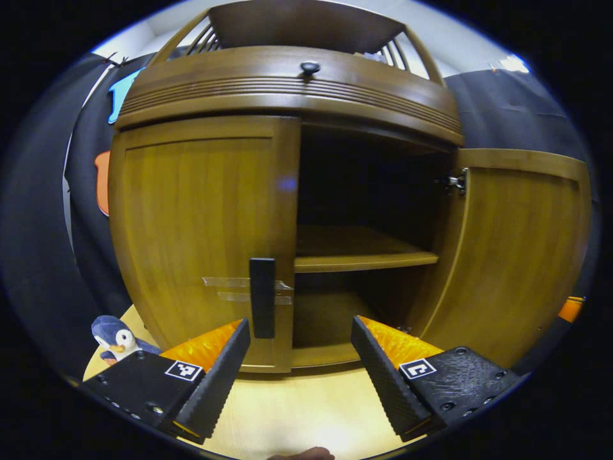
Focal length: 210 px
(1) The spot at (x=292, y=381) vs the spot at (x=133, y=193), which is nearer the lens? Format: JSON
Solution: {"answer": "spot at (x=133, y=193)"}
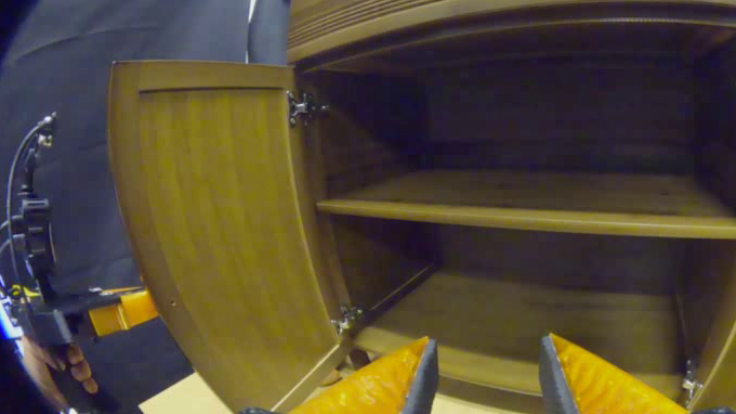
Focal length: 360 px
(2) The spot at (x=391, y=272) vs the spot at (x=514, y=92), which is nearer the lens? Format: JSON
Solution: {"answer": "spot at (x=514, y=92)"}
